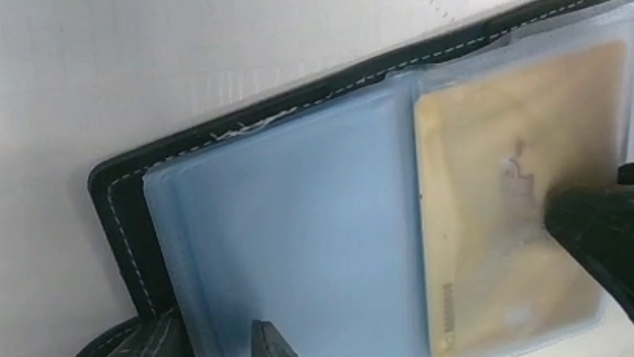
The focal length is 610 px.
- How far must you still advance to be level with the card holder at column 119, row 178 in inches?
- Roughly 0.5 in.
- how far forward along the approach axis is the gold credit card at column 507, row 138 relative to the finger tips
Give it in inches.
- Roughly 1.6 in.
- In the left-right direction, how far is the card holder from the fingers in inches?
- Left: 0.8 in.
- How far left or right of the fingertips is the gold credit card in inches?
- Right: 2.9 in.
